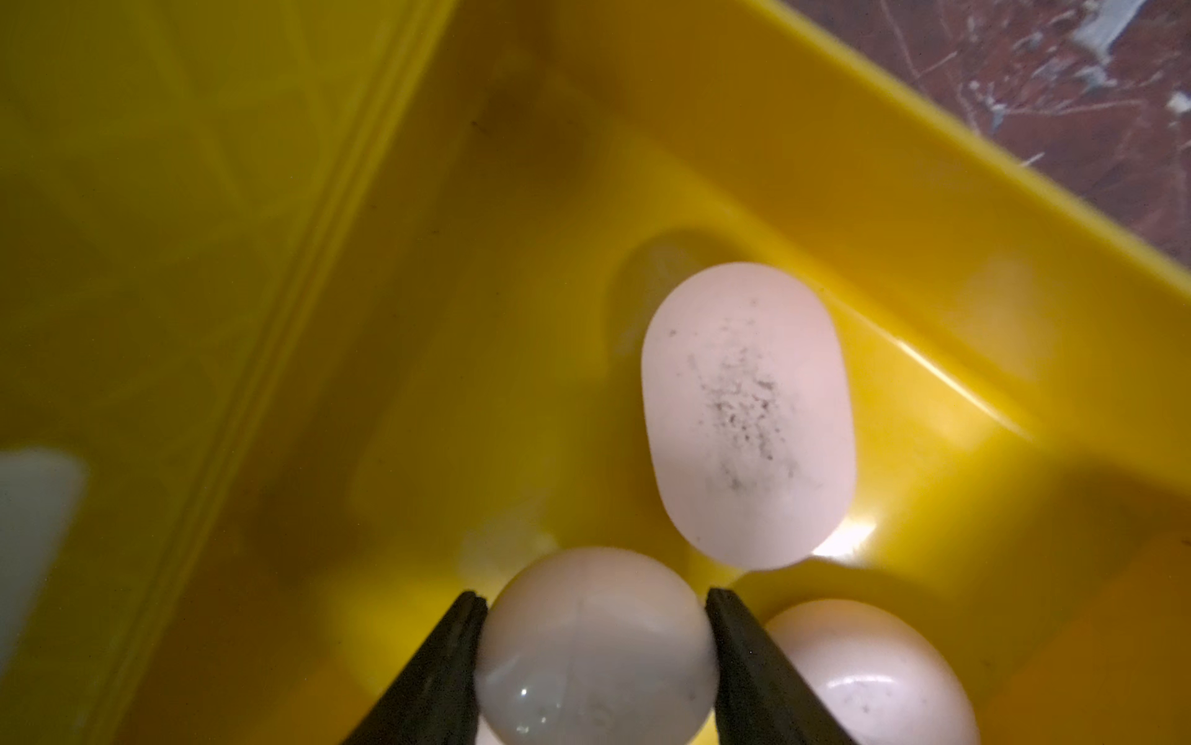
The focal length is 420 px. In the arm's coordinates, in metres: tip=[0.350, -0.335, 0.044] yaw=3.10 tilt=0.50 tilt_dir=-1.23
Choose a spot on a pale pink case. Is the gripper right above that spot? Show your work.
Pale pink case: at (597, 652)
Spot straight below the gripper: (595, 605)
Error right in the picture ≈ 0.005 m
Error up in the picture ≈ 0.004 m
Picture right, in the arm's axes = (cos(yaw), sin(yaw)) = (cos(3.10), sin(3.10)) = (-0.999, 0.042)
Picture up, in the arm's axes = (-sin(yaw), cos(yaw)) = (-0.042, -0.999)
Move = error right · picture right + error up · picture up = 0.005 · (-0.999, 0.042) + 0.004 · (-0.042, -0.999) = (-0.005, -0.004) m
Goal = tip + move = (0.350, -0.335) + (-0.005, -0.004) = (0.345, -0.339) m
Length of the move = √((-0.005)² + (-0.004)²) = 0.006 m
Lined up (within 0.02 m)? 0.006 < 0.02, so yes
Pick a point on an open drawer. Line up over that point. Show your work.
Open drawer: at (837, 192)
Spot straight below the gripper: (595, 605)
Error right in the picture ≈ 0.046 m
Error up in the picture ≈ 0.079 m
Picture right, in the arm's axes = (cos(yaw), sin(yaw)) = (cos(3.10), sin(3.10)) = (-0.999, 0.042)
Picture up, in the arm's axes = (-sin(yaw), cos(yaw)) = (-0.042, -0.999)
Move = error right · picture right + error up · picture up = 0.046 · (-0.999, 0.042) + 0.079 · (-0.042, -0.999) = (-0.049, -0.077) m
Goal = tip + move = (0.350, -0.335) + (-0.049, -0.077) = (0.301, -0.412) m
Length of the move = √((-0.049)² + (-0.077)²) = 0.091 m
Already lined up (within 0.02 m)? 0.091 ≥ 0.02, so no
